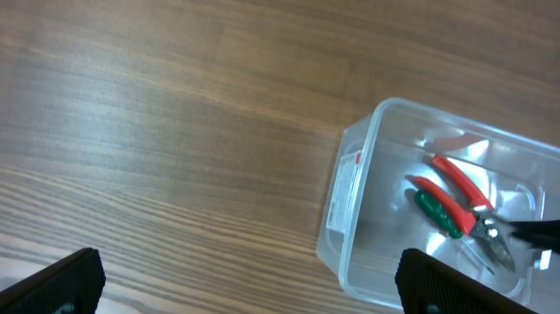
Question: Distance, please: fingertips to the container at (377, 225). [meters]
Answer: 0.322

